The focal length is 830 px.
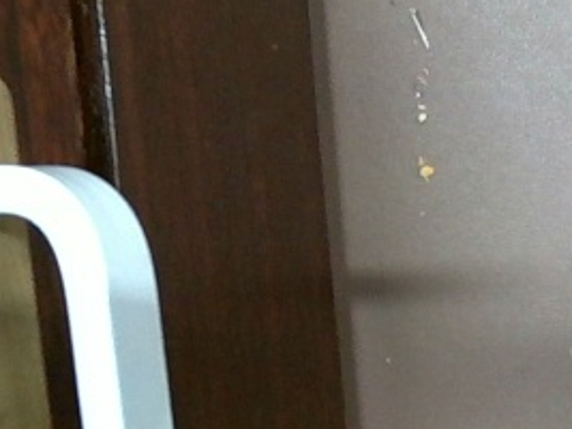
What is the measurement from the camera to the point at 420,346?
0.267m

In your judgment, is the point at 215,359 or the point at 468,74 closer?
the point at 215,359

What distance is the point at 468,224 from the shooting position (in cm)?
25.8

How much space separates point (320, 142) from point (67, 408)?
145 mm

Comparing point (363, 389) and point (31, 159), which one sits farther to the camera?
point (363, 389)

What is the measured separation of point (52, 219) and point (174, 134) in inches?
2.77

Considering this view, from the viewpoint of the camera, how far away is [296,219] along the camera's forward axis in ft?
0.822

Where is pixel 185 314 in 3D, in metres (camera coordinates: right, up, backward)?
(-0.022, -0.022, -0.191)

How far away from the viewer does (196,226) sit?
0.653 feet

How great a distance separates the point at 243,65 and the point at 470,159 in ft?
0.255

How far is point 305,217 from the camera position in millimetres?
258

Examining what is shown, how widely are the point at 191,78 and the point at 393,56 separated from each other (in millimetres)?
87

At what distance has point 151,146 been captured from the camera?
184mm

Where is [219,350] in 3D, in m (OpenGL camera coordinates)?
(-0.015, -0.033, -0.203)

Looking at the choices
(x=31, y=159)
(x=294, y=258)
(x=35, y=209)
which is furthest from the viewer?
(x=294, y=258)

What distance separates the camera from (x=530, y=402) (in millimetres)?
251

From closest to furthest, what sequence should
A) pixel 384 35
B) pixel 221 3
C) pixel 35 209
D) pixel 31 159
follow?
pixel 35 209
pixel 31 159
pixel 221 3
pixel 384 35

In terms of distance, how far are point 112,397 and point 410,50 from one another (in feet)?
0.568

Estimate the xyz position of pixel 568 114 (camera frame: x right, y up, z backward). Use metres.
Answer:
(0.085, 0.030, -0.242)

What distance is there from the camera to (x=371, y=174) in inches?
10.69

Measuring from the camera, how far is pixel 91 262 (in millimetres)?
124

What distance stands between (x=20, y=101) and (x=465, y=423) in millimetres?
172

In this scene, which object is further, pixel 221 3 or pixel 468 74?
pixel 468 74
